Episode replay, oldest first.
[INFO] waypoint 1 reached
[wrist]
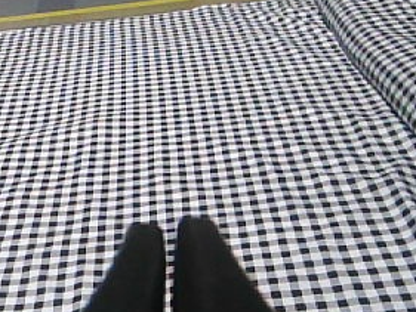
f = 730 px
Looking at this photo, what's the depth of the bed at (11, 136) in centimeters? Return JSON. {"result_cm": 109.3}
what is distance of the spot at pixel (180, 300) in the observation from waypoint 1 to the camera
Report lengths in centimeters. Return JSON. {"result_cm": 10.2}
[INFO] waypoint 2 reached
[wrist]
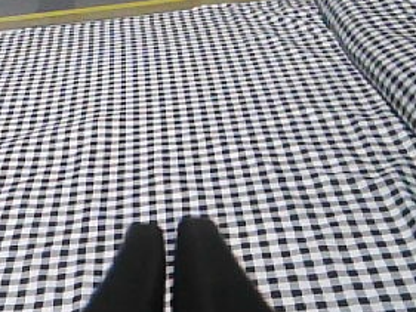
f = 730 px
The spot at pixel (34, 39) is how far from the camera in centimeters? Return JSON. {"result_cm": 143.2}
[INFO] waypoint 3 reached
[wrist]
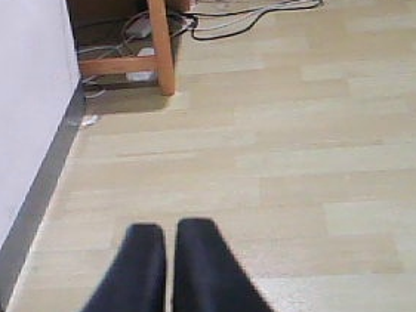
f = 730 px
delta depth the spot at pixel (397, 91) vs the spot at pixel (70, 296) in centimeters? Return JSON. {"result_cm": 64.3}
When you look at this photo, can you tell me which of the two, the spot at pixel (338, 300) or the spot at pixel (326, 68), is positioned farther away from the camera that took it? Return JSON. {"result": "spot at pixel (326, 68)"}
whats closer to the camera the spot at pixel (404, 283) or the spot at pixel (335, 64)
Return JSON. {"result": "spot at pixel (404, 283)"}
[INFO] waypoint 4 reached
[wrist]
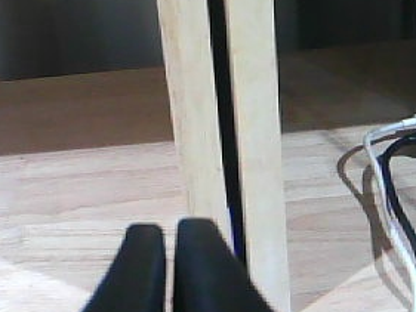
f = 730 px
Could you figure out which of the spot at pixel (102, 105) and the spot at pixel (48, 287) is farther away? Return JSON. {"result": "spot at pixel (102, 105)"}
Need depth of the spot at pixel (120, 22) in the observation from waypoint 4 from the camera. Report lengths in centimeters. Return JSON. {"result_cm": 67.8}
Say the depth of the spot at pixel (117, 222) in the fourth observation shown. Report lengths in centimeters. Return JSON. {"result_cm": 42.0}
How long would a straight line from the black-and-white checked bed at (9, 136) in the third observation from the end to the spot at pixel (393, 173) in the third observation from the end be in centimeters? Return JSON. {"result_cm": 55.4}
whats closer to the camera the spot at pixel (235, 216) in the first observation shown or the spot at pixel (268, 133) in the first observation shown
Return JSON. {"result": "spot at pixel (235, 216) in the first observation shown"}
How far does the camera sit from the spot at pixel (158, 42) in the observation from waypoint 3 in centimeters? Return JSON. {"result_cm": 220.3}
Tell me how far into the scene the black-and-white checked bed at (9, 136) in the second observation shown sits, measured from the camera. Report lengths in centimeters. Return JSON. {"result_cm": 109.2}
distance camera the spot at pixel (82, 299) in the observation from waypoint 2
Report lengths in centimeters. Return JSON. {"result_cm": 77.8}
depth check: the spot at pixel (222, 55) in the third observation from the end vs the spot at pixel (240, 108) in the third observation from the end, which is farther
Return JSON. {"result": "spot at pixel (222, 55) in the third observation from the end"}
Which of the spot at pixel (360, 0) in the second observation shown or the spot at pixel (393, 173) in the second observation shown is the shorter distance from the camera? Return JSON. {"result": "spot at pixel (393, 173) in the second observation shown"}
